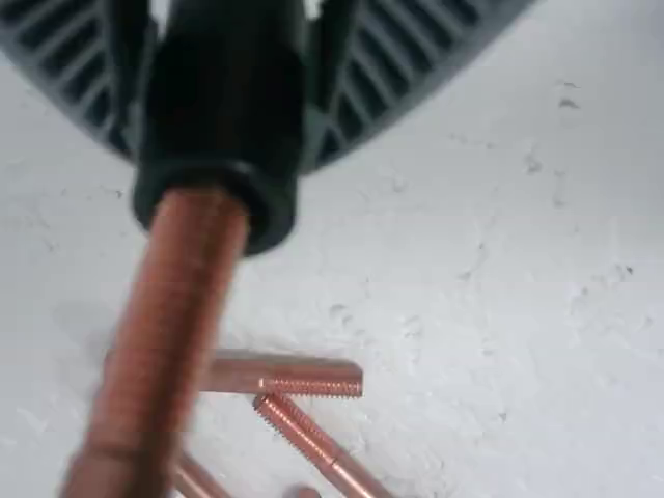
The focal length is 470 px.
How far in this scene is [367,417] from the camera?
0.668ft

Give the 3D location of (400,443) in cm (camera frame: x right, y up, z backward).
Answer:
(3.2, -8.6, -20.1)

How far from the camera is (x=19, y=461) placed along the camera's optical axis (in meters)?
0.201

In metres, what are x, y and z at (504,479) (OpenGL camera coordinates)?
(0.074, -0.099, -0.197)

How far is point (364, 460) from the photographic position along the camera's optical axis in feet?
0.666

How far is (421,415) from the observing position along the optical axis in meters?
0.203

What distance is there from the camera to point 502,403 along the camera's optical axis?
201 mm

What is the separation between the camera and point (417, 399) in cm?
20.4

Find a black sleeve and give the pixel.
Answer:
(223,115)

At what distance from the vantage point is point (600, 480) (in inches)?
7.68

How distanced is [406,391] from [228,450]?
0.081 metres

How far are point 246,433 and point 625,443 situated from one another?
159 mm

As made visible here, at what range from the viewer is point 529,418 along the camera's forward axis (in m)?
0.200

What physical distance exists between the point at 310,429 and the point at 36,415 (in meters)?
0.119

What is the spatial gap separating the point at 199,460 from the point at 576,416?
16.1cm
